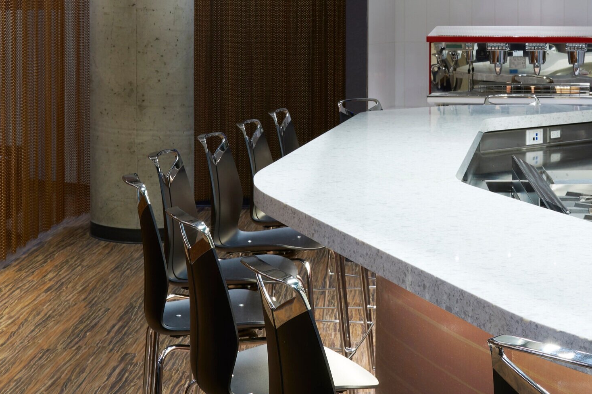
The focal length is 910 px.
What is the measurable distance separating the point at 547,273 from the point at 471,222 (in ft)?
1.38

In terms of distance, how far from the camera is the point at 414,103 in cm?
694

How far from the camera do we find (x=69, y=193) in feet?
20.9

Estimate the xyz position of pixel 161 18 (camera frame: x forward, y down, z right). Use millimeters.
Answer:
(5667, -1096, -824)

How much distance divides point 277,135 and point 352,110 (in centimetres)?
283

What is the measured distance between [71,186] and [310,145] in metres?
3.63

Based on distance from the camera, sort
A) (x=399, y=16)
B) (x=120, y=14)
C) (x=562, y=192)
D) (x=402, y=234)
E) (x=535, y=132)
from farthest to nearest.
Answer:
(x=399, y=16) → (x=120, y=14) → (x=535, y=132) → (x=562, y=192) → (x=402, y=234)

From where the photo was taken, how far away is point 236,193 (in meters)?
3.06

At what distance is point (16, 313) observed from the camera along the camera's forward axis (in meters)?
4.41

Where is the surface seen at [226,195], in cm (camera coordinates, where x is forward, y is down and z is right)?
(299, -1, -22)

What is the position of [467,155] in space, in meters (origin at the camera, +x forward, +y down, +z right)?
(2.88, -0.13, 0.54)

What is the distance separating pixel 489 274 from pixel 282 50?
582 cm

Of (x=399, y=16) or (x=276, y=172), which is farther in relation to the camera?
(x=399, y=16)

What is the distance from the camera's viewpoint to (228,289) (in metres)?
2.37

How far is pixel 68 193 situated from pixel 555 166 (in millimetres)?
3799

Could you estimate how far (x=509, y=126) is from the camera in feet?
12.9

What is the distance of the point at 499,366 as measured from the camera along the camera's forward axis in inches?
32.2

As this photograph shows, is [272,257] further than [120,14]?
No

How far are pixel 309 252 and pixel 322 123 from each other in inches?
93.7

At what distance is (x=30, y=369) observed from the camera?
371cm

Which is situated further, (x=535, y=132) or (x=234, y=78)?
(x=234, y=78)

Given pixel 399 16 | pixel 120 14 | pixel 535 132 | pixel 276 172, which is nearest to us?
pixel 276 172

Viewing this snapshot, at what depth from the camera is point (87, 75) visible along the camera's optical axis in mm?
6463
